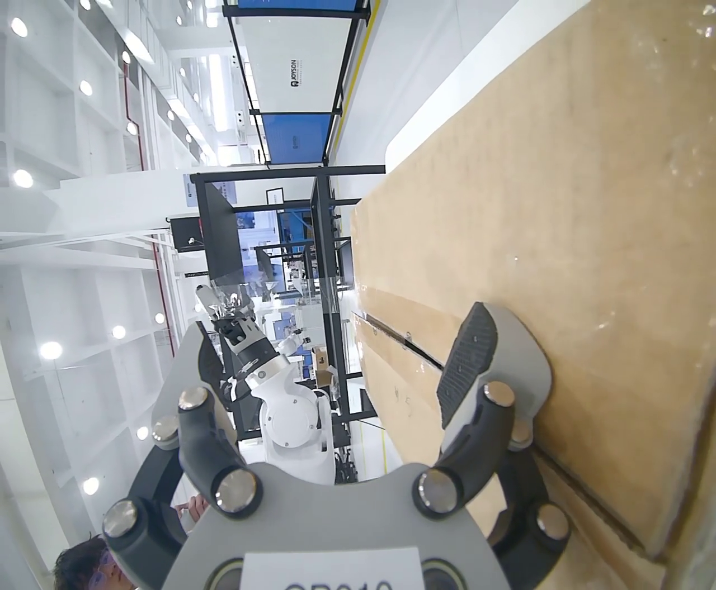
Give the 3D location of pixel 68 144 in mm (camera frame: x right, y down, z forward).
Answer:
(-3402, -1917, 3112)

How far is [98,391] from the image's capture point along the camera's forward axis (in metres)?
3.335

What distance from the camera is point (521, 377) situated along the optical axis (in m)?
0.076

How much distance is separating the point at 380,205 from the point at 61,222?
4.315 metres

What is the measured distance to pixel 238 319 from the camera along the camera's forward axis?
0.426 meters

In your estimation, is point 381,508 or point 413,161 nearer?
point 381,508

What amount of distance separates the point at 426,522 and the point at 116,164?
5335mm

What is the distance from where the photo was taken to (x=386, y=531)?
5.5cm

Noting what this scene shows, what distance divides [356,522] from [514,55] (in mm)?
385

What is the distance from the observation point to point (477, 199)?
10.8 centimetres

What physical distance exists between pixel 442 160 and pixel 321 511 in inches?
5.48

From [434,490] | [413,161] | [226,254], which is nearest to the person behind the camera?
[434,490]

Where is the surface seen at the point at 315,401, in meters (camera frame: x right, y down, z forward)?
(-0.047, 0.164, 0.426)

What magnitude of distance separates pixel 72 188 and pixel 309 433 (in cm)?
421.6

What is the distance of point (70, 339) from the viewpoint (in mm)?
3042

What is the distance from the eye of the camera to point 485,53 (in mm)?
284

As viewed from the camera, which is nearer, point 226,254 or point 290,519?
point 290,519

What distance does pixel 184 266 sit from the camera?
470.2 centimetres

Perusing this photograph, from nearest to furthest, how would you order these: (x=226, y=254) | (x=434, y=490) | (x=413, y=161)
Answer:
(x=434, y=490) → (x=413, y=161) → (x=226, y=254)

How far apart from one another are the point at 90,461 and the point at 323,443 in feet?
13.921

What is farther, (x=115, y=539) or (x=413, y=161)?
(x=413, y=161)

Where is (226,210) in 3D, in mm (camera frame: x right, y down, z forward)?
(-400, -290, 913)

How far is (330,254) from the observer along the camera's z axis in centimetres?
84.7
